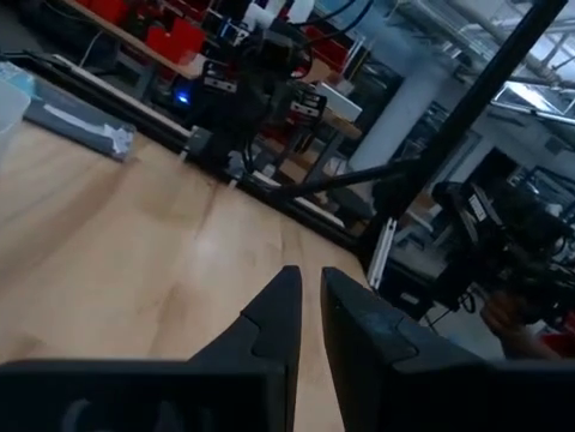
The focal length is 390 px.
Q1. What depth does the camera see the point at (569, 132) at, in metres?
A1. It's roughly 4.626 m from the lens.

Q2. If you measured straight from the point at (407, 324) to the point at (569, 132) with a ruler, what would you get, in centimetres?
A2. approx 572.7 cm

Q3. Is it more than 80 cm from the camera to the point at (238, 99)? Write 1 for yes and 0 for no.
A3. 0

